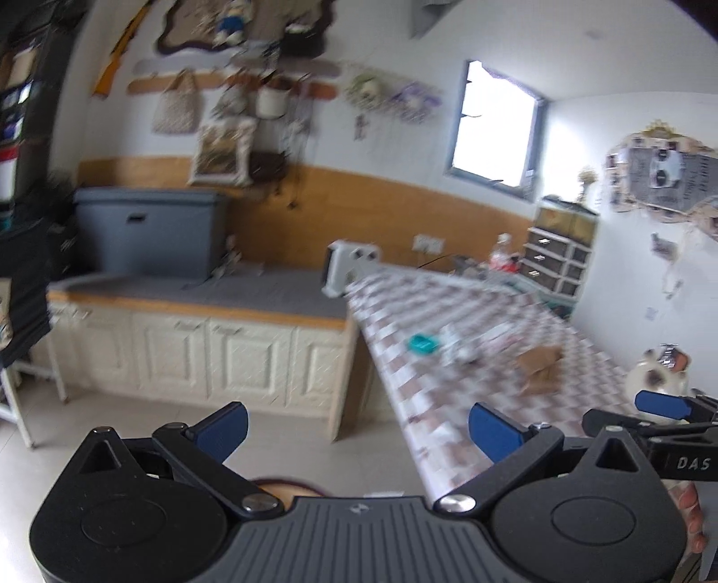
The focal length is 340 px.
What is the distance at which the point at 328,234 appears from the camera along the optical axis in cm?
167.5

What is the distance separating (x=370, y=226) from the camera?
1695 mm

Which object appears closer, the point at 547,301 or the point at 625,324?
the point at 625,324

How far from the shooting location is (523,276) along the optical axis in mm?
1611

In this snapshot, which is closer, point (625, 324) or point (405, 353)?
point (405, 353)

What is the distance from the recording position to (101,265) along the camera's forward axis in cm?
116.7

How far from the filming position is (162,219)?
3.795ft

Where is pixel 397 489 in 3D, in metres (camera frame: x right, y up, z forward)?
(0.147, -0.605, 1.143)

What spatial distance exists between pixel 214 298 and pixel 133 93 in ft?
4.31

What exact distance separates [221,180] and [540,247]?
1.61 meters

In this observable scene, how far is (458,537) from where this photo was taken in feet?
0.16

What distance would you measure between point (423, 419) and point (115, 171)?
191.3cm

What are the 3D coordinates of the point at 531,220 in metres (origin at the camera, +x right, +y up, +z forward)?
(1.095, 0.679, 1.840)

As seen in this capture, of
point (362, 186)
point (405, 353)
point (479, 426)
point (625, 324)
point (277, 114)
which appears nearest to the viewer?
point (479, 426)

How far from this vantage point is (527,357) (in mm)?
541

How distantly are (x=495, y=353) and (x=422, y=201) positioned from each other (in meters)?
1.29

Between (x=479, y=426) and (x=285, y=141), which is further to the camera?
(x=285, y=141)

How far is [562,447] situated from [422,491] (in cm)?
123.0

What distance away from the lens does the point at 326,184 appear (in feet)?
5.15

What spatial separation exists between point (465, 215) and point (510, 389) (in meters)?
1.50

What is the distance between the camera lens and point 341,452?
1285 millimetres

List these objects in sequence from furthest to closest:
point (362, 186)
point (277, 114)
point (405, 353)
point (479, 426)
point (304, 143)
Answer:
point (362, 186) → point (304, 143) → point (277, 114) → point (405, 353) → point (479, 426)

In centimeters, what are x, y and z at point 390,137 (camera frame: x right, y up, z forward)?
(16.6, 98.0, 152.2)
